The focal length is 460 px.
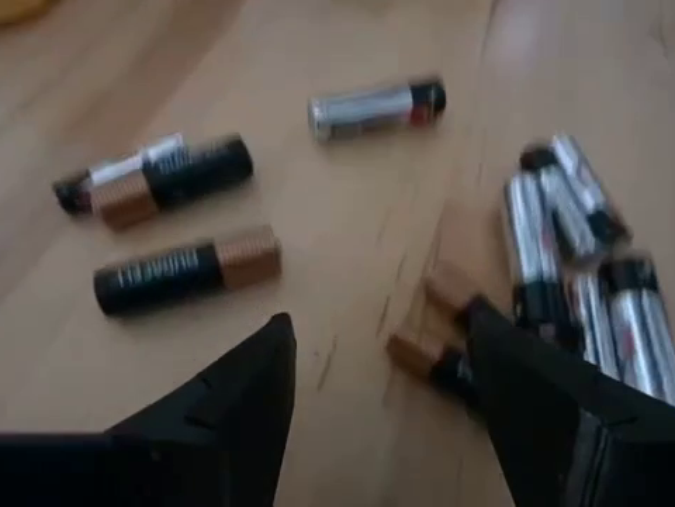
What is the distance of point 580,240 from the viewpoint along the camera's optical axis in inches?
5.25

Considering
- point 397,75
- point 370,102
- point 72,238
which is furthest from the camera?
point 397,75

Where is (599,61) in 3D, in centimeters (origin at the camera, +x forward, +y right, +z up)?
(19.8, 11.4, 8.4)

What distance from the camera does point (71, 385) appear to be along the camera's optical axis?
0.114 meters

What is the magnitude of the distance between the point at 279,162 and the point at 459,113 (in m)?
0.073

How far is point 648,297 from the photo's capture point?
0.388 feet

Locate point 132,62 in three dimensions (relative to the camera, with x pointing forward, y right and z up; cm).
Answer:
(18.8, -8.5, 7.9)

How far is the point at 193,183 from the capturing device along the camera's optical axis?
0.140 m

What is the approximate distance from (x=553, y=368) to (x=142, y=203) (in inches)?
4.61

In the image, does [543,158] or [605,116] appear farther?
[605,116]

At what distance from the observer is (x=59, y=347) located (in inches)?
4.69

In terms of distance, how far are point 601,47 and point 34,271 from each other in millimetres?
240

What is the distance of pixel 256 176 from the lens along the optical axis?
0.507 feet

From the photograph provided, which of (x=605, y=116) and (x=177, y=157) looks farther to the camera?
(x=605, y=116)

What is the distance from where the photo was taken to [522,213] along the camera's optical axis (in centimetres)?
13.5

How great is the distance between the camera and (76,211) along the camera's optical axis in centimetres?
14.2

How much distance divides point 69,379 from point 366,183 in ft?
0.340

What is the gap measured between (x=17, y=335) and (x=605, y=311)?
156mm

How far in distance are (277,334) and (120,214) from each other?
0.073m

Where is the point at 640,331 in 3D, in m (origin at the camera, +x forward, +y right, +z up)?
(0.113, 0.076, -0.020)

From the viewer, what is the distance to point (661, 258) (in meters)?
0.141

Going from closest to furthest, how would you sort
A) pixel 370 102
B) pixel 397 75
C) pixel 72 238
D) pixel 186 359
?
pixel 186 359
pixel 72 238
pixel 370 102
pixel 397 75

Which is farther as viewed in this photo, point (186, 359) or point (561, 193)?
point (561, 193)
